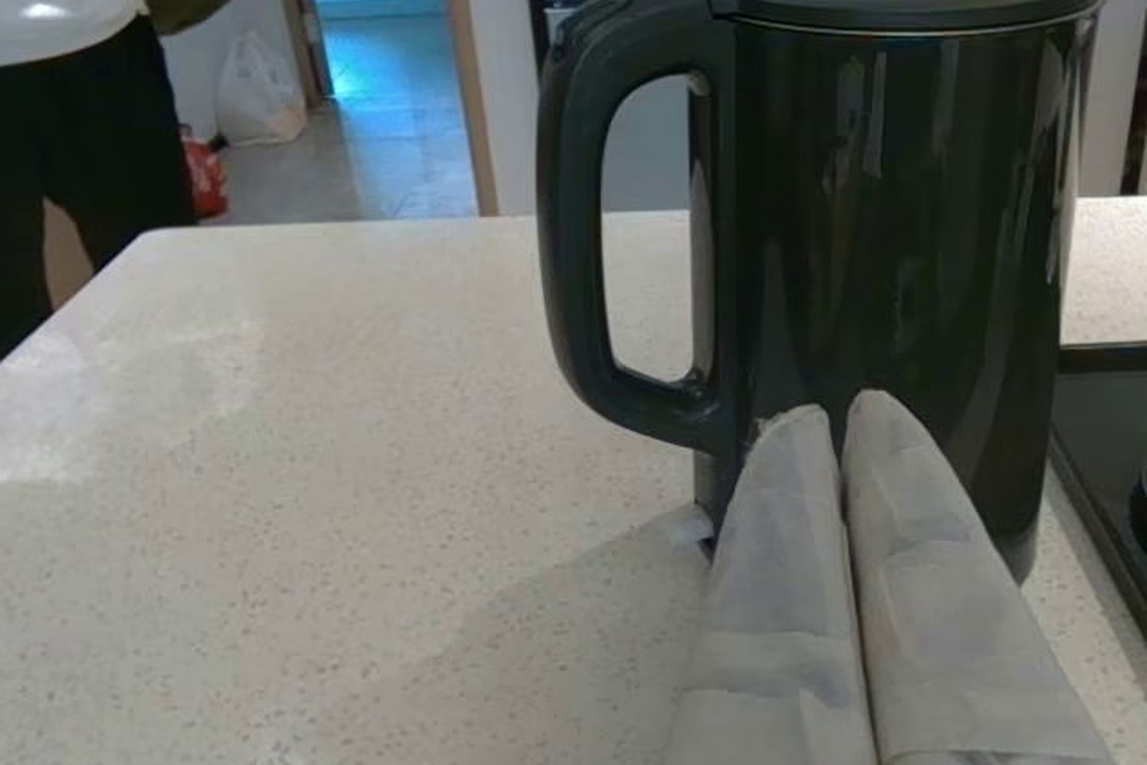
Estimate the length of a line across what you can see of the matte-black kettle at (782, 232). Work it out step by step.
Actual size ≈ 17.3 cm
Edge pixels: (538, 203), (1065, 266)
Apparent size = √((1065 − 538)² + (266 − 203)²) = 531 px
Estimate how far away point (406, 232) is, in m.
0.85
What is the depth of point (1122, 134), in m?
2.13
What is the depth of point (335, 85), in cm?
510.3
